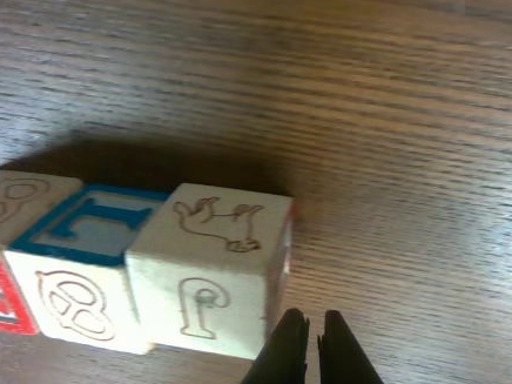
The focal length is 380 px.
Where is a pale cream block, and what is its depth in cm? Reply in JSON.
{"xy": [209, 249], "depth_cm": 8.1}
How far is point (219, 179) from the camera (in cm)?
10.2
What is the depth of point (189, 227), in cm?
8.6
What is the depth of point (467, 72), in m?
0.08
